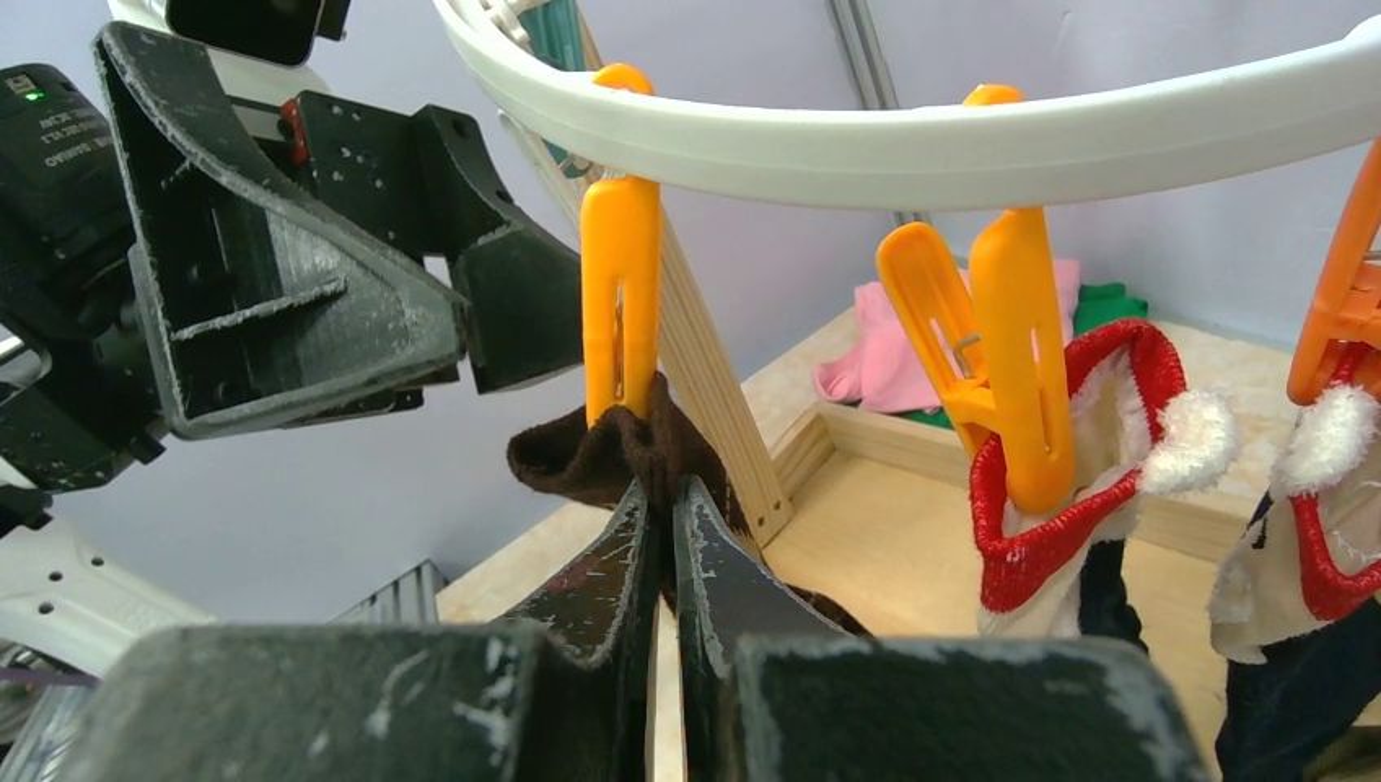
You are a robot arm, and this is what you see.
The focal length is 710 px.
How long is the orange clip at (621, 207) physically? 4.6 centimeters
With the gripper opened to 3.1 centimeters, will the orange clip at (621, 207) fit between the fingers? Yes
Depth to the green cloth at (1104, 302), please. 63.7 centimeters
